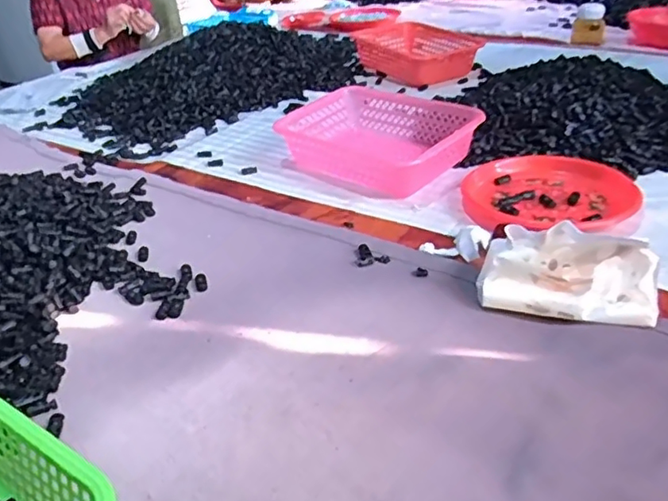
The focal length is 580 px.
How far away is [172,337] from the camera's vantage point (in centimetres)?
63.7

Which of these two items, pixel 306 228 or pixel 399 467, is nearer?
pixel 399 467

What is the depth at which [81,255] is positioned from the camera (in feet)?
2.573

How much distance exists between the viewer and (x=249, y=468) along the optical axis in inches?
18.95

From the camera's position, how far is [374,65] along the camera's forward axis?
1.622 m

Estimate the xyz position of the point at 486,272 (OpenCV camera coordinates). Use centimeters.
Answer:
(17.1, 2.5, 65.3)

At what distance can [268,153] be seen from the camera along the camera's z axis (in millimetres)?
1116

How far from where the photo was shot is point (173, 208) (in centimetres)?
91.5

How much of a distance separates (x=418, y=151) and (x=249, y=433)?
2.229 ft

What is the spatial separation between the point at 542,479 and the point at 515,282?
233mm

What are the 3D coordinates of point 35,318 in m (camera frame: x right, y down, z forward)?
(-0.347, 0.079, 0.659)

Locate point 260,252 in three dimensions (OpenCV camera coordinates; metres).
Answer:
(-0.099, 0.003, 0.780)

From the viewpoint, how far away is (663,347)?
563 mm

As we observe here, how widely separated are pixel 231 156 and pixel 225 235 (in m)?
0.329

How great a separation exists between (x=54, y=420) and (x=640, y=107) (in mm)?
1116

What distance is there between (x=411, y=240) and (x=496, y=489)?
396 millimetres

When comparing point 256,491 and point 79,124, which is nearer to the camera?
point 256,491

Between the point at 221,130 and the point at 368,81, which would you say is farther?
the point at 368,81

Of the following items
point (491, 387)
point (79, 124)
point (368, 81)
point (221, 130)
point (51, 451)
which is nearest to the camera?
point (51, 451)

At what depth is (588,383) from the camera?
0.519 metres

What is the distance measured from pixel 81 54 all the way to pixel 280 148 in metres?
1.351

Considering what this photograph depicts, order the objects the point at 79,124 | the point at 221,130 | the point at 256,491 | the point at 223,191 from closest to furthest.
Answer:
1. the point at 256,491
2. the point at 223,191
3. the point at 221,130
4. the point at 79,124

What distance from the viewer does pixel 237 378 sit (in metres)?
0.573
